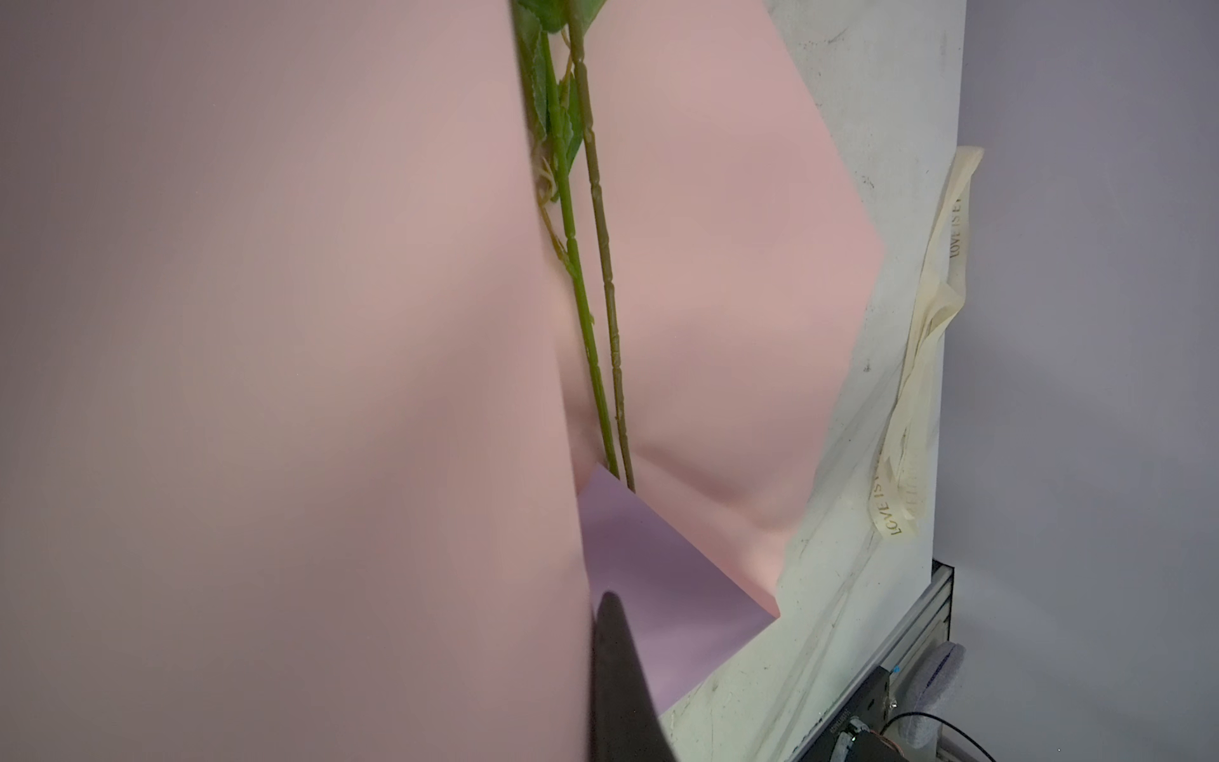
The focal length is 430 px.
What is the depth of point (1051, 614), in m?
0.510
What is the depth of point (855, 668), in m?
0.436
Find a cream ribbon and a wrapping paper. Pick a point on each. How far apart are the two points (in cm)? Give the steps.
Cream ribbon: at (899, 485), depth ≈ 41.7 cm
Wrapping paper: at (743, 236), depth ≈ 26.8 cm
Gap in the image plane ≈ 27.2 cm
Depth gap = 41.7 - 26.8 = 14.9 cm
Straight-line distance = √(gap in the image plane² + depth gap²) = √(27.2² + 14.9²) = 31.0 cm
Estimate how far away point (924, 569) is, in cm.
52.2
